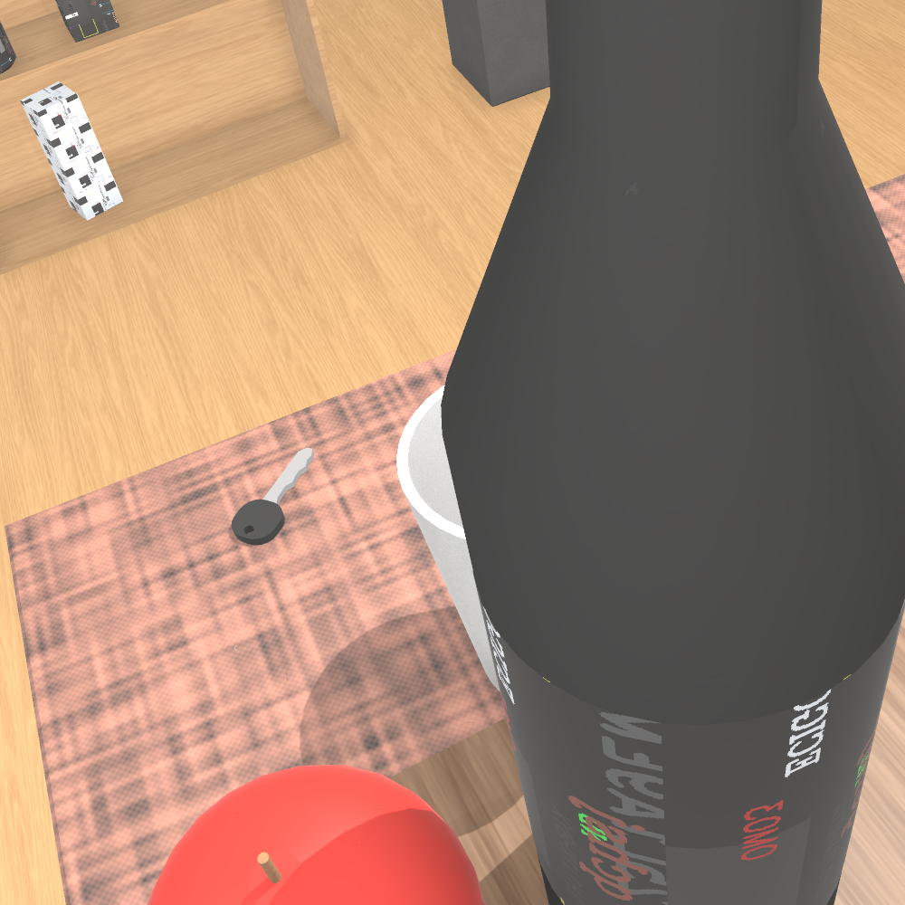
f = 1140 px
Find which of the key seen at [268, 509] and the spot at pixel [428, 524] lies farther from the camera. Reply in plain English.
The key seen at [268, 509] is farther.
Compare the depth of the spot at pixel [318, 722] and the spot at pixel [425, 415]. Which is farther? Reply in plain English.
The spot at pixel [318, 722] is further.
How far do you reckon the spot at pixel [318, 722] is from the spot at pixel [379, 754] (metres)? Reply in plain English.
Looks like 0.024 metres.
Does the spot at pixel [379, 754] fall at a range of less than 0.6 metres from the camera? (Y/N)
Y
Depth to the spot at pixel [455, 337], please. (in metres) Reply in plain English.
It's about 1.537 metres away.
